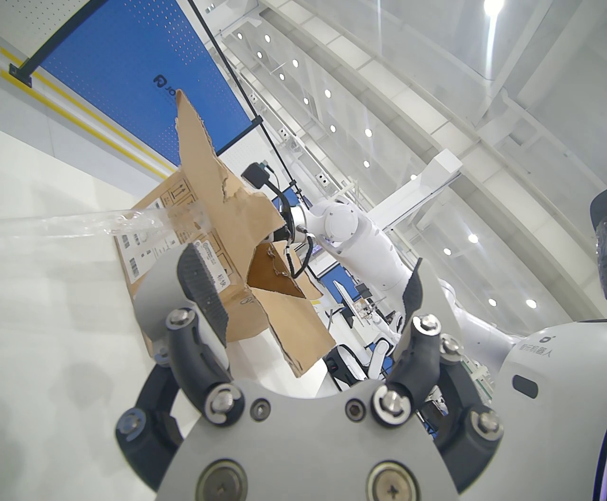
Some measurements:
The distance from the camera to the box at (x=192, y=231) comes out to 0.30 m.
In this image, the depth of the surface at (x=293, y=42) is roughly 6.41 m.
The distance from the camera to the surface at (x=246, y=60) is 7.03 m.
